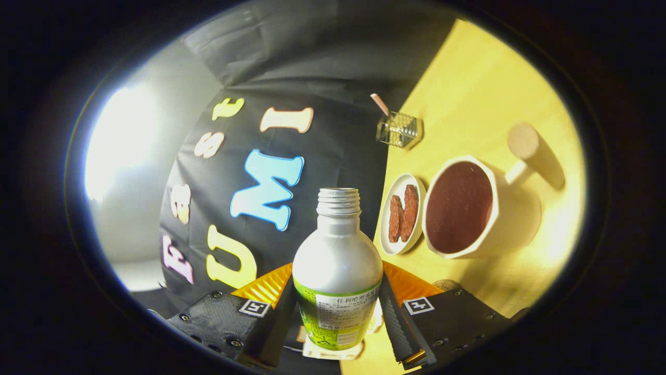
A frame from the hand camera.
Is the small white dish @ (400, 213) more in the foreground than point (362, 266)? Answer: No.
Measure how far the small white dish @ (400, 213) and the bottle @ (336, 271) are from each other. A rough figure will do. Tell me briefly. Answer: 299 mm
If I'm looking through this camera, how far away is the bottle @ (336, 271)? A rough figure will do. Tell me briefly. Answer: Roughly 88 mm.
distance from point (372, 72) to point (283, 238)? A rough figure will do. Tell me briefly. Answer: Around 936 mm, point to point.
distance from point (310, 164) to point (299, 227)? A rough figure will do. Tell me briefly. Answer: approx 291 mm
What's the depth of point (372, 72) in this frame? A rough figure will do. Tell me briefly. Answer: Roughly 598 mm.
